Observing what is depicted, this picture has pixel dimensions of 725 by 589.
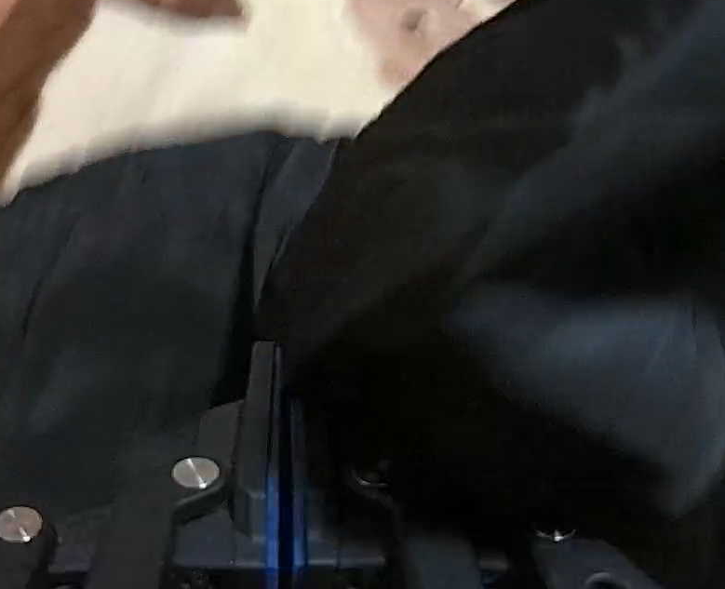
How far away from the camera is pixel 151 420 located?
17.3cm

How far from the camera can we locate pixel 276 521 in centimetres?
7.5

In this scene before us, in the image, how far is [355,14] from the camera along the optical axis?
1.631 feet

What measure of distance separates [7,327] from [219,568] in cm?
14.1

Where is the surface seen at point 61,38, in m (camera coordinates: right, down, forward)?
(-0.198, -0.167, 0.314)

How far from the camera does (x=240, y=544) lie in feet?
0.23

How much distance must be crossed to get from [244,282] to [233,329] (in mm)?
20

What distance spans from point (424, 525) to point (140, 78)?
0.34m

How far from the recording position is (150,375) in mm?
180

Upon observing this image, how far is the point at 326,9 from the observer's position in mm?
479

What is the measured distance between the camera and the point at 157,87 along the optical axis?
32.7 cm

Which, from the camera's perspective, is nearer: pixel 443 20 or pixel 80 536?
pixel 80 536

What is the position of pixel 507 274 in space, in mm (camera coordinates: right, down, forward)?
(17, -2, 65)

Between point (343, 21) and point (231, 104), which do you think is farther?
point (343, 21)

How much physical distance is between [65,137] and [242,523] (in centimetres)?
27.7

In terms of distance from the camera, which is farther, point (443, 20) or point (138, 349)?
point (443, 20)

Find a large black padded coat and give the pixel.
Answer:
(614, 146)

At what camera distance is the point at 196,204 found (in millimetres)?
220
